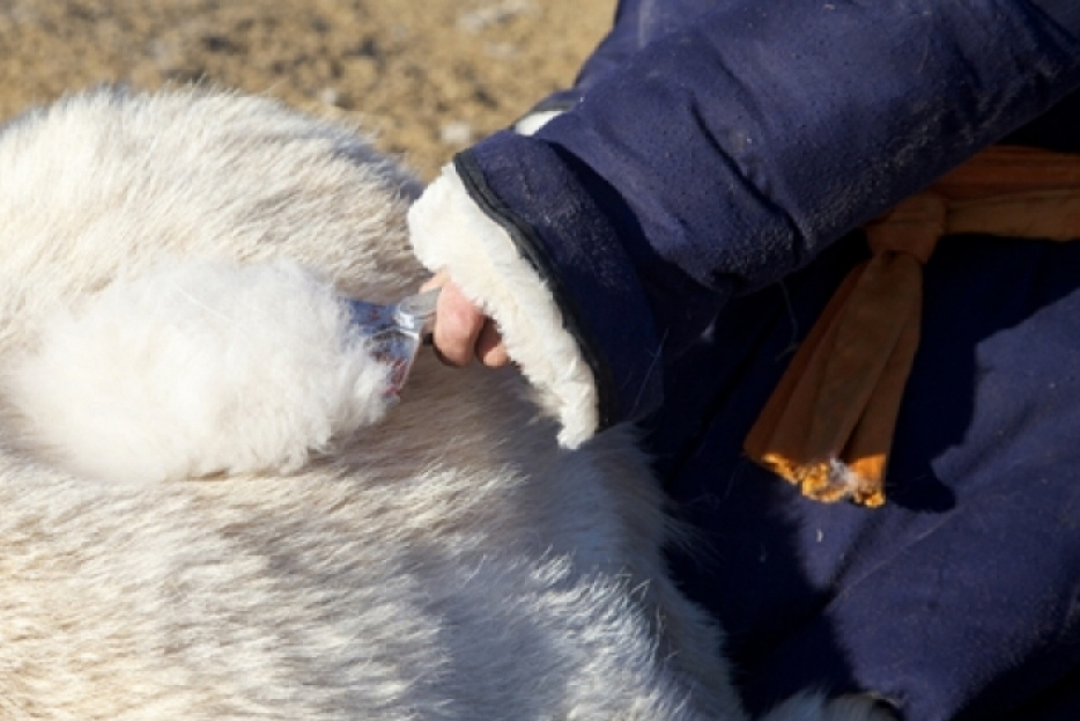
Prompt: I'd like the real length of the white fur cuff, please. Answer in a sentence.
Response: I'd say 15.5 centimeters.

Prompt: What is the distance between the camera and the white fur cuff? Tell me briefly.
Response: Somewhere near 103.3 centimeters.

